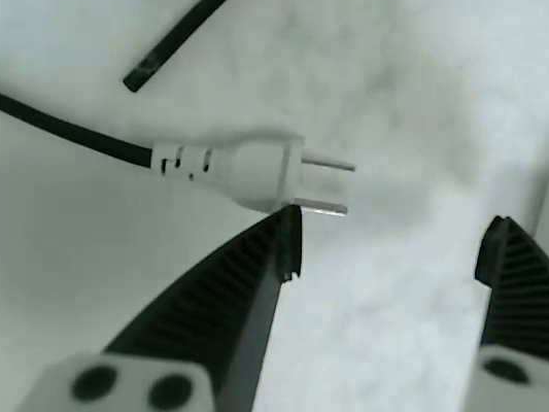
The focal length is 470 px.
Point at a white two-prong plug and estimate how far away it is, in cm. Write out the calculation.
Position in the image: (256, 172)
Edges: (251, 209), (254, 140)
Apparent span = √((254 - 251)² + (209 - 140)²) = 69 px
True span ≈ 2.0 cm
Depth = focal length · true span / apparent span = 470 · 2.0 / 69 = 13.6 cm
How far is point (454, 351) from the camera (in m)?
0.148
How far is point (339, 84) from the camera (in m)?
0.134
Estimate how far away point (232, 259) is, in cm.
10.7
